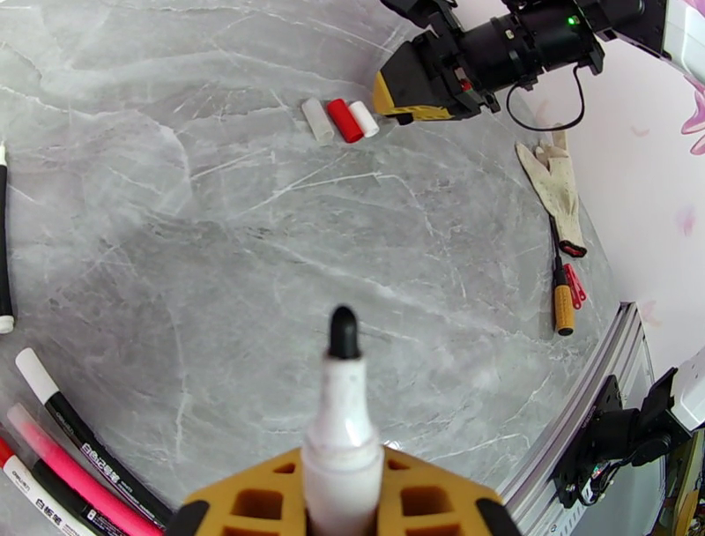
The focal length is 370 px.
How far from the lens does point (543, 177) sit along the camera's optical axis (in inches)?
16.26

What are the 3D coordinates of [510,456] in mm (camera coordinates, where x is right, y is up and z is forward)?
(151, -161, 282)

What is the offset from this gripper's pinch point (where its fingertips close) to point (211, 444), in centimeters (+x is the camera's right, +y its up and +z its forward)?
(-8.0, -4.7, 9.7)

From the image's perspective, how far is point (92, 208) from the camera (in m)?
0.190

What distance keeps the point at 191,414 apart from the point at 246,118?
0.695ft

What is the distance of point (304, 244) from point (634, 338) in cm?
58.7

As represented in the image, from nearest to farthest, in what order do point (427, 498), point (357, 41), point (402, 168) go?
point (427, 498)
point (402, 168)
point (357, 41)

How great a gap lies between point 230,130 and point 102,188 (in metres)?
0.103

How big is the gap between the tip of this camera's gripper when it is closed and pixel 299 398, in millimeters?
135

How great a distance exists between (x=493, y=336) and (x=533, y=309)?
7.7 cm

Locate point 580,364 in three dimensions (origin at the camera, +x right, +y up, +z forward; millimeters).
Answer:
(285, -103, 369)

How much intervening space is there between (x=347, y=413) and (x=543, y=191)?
45.6 cm

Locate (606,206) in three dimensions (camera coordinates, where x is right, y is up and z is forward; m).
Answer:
(0.445, 0.122, 0.496)

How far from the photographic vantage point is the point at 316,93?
0.972ft

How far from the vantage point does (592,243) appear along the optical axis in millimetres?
467

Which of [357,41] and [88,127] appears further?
[357,41]

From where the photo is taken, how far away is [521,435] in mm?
295

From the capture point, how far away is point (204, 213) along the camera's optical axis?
0.736 feet

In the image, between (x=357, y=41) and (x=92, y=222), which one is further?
(x=357, y=41)

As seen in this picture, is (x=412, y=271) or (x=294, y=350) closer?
(x=294, y=350)

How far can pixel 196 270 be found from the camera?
213 mm

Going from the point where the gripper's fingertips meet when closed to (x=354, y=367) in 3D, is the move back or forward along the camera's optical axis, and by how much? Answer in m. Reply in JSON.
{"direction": "back", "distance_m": 0.027}

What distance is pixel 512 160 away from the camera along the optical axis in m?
0.410

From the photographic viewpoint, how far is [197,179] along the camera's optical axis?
0.228 meters

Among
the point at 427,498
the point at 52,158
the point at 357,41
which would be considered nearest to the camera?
the point at 427,498

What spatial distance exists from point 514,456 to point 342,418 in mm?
304

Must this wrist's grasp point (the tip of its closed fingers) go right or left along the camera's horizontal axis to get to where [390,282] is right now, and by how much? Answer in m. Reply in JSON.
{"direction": "right", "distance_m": 0.031}
